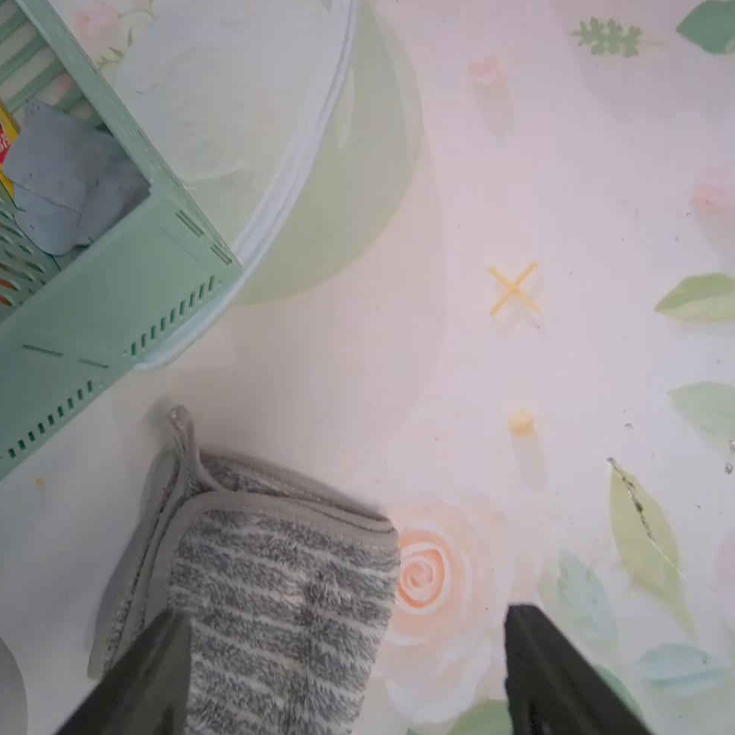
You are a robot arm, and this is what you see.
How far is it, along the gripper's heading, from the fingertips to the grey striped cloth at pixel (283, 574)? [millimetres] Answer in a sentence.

Along the tool axis, the grey striped cloth at pixel (283, 574) sits beyond the tool tip by 99 mm.

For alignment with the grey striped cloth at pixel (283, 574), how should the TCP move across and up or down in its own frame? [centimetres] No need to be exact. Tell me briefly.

You'd move 3 cm to the left and 12 cm down.

